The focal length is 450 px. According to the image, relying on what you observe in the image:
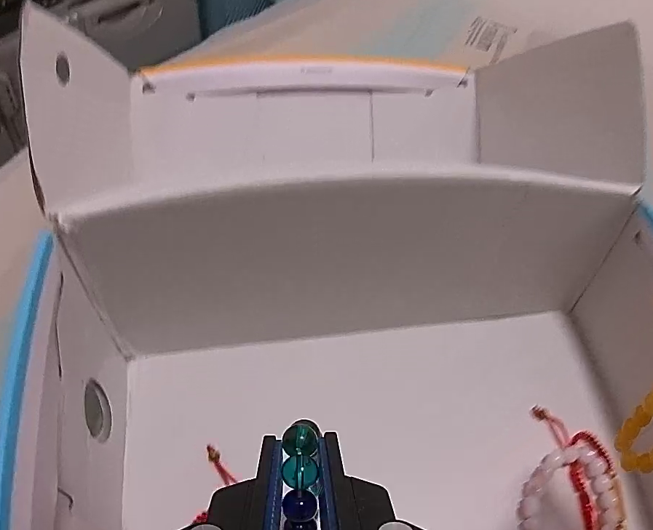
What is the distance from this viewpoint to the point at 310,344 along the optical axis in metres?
0.28

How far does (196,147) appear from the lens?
40.1cm

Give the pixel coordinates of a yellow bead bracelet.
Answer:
[649, 432]

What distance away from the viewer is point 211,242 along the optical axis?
0.21 m

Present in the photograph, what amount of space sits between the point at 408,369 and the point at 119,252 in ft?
0.60

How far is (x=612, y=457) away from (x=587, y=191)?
0.17 metres

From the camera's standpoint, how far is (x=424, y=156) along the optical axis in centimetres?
44.3

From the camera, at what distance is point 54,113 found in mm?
197

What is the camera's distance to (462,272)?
265 mm

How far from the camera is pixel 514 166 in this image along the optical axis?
0.39 meters

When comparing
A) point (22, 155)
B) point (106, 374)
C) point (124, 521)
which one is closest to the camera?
point (124, 521)

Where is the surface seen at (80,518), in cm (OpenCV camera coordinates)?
(-10.8, 10.7, 15.1)

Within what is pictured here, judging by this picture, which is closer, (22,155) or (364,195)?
(364,195)

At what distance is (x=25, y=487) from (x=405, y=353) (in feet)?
0.76

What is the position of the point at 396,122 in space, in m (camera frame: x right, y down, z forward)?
(0.070, -0.145, 0.432)

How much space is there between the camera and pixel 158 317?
0.798 ft

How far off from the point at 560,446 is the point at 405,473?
10.7 cm

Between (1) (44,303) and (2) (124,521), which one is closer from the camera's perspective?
(1) (44,303)
